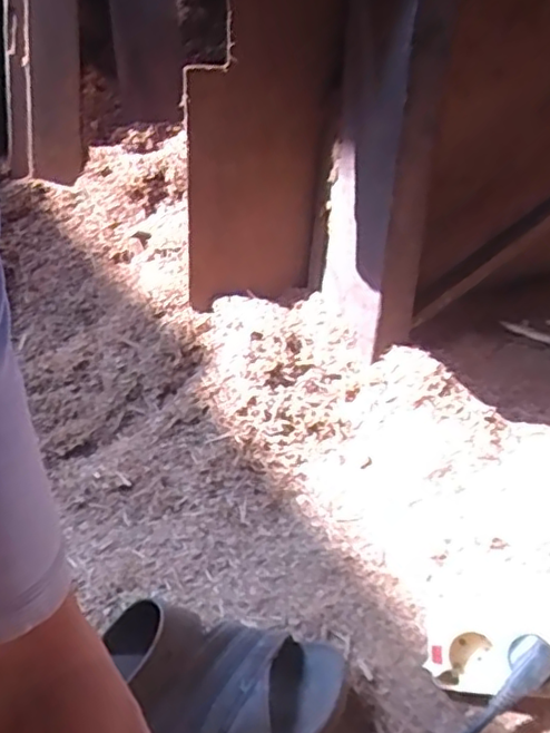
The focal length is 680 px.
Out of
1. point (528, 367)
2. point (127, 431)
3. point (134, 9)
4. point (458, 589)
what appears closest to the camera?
point (458, 589)

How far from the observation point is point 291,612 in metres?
0.64

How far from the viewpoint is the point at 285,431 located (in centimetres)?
83.0

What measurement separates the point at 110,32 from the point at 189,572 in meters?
1.02

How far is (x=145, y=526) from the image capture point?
0.75 metres

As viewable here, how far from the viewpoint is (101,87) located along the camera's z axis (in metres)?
1.25

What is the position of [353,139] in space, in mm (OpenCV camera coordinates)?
(107, -310, 923)

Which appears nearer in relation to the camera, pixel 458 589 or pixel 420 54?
pixel 458 589

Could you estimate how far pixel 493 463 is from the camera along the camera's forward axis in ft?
2.65

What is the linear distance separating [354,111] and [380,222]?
173 mm

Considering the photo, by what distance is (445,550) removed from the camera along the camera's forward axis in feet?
2.33

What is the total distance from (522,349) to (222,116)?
0.55m

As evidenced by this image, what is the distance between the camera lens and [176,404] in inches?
34.45

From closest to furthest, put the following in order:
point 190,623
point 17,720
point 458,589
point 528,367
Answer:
point 17,720 → point 190,623 → point 458,589 → point 528,367

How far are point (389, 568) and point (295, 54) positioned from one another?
0.68 m

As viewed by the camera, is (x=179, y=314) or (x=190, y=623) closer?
(x=190, y=623)

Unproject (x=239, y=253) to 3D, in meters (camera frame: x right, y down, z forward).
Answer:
(-0.050, -0.159, 0.956)

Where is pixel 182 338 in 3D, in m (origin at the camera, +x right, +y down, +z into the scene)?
(-0.131, -0.040, 0.957)

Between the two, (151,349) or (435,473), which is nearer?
(435,473)

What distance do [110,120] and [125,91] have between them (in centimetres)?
6.4

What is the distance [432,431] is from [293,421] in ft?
0.55

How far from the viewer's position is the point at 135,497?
2.548 ft

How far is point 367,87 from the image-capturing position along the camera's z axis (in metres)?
0.90
